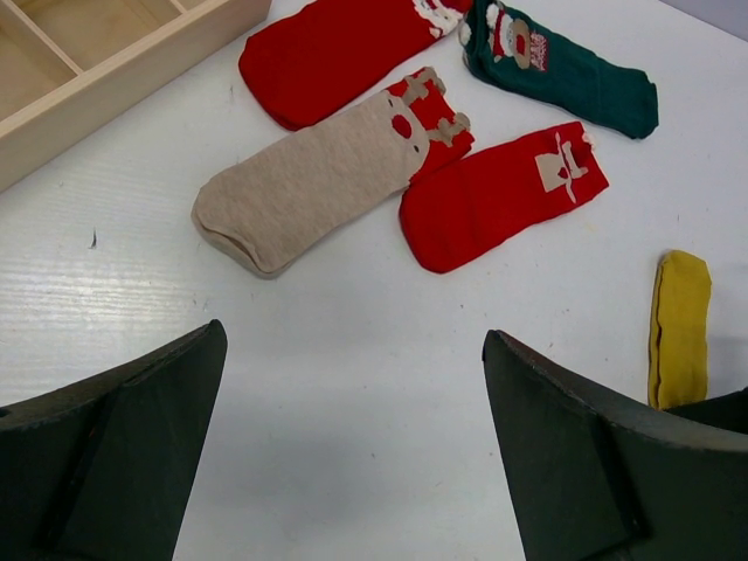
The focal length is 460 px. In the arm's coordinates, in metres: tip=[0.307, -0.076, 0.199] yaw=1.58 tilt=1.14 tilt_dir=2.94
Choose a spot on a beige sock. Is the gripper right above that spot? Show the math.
Beige sock: at (304, 181)
Going straight down, the gripper lands at: (251, 360)
Offset right in the image ≈ 0.025 m
Offset up in the image ≈ 0.130 m
Image right, in the arm's axes = (cos(yaw), sin(yaw)) = (cos(1.58), sin(1.58)) = (-0.009, 1.000)
Image up, in the arm's axes = (-sin(yaw), cos(yaw)) = (-1.000, -0.009)
Move = offset right × image right + offset up × image up = 0.025 × (-0.009, 1.000) + 0.130 × (-1.000, -0.009) = (-0.130, 0.024) m
Goal = tip + move = (0.307, -0.076) + (-0.130, 0.024) = (0.177, -0.052) m
Length of the move = √((-0.130)² + 0.024²) = 0.132 m
Lined up (within 0.02 m)? 0.132 ≥ 0.02, so no
